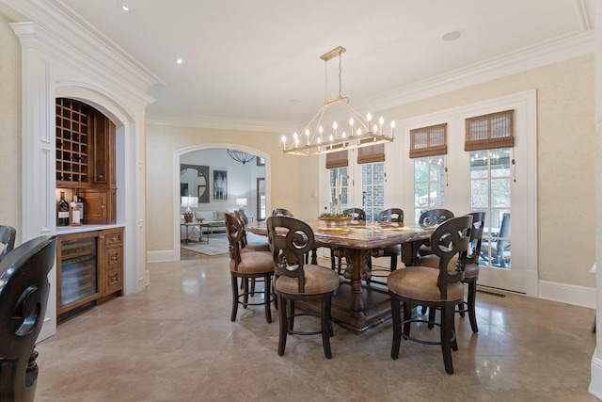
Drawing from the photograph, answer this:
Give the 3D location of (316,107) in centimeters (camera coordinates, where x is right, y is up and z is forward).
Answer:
(28, 168, 523)

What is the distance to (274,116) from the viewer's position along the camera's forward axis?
5.75 m

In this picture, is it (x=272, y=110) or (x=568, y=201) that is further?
(x=272, y=110)

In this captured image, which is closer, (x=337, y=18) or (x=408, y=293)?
(x=408, y=293)

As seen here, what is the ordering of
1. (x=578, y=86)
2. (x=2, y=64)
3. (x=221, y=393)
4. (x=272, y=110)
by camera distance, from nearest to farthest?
(x=221, y=393) < (x=2, y=64) < (x=578, y=86) < (x=272, y=110)

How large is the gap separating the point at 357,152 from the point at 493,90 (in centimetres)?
212

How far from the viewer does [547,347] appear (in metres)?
2.17

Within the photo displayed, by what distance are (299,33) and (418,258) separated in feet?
8.04

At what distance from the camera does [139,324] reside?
8.78 feet

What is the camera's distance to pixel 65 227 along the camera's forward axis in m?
3.06

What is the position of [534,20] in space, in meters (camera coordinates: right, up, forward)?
(2.18, 1.69, 2.71)

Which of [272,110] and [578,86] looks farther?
[272,110]

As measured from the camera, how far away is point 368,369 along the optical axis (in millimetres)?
1930

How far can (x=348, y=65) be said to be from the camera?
358 cm

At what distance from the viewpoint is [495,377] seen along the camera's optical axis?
5.98 feet

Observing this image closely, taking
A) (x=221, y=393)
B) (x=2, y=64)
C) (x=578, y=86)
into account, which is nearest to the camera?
(x=221, y=393)

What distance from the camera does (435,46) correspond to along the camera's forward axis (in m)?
3.15

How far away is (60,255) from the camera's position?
8.79 feet

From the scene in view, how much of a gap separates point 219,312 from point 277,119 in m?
4.12

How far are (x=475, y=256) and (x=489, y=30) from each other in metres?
2.23

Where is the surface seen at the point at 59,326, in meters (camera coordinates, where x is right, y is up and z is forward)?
(-2.20, -1.14, 2.64)

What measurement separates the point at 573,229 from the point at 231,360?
363cm

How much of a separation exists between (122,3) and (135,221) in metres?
2.32
